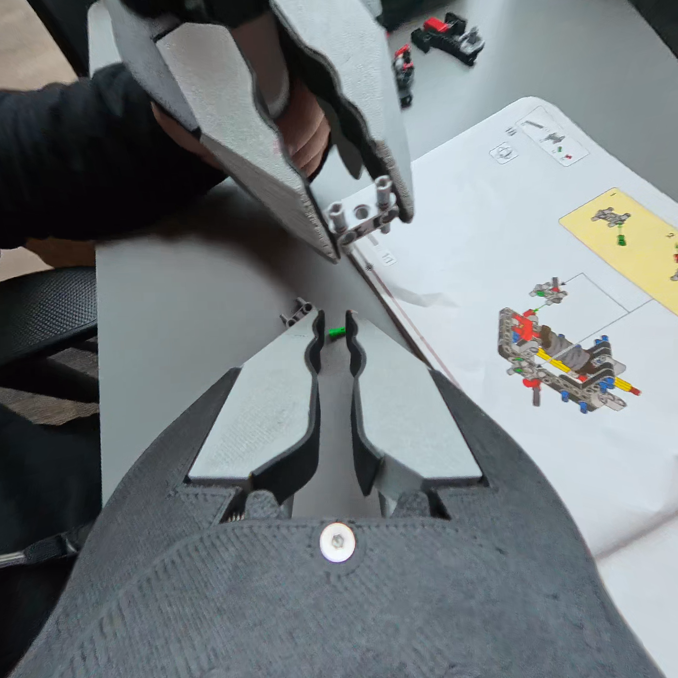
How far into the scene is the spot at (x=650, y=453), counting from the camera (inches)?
Roughly 5.8 in.
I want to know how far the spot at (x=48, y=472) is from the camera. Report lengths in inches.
Roughly 8.6 in.
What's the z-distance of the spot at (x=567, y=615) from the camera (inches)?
Roughly 1.7 in.
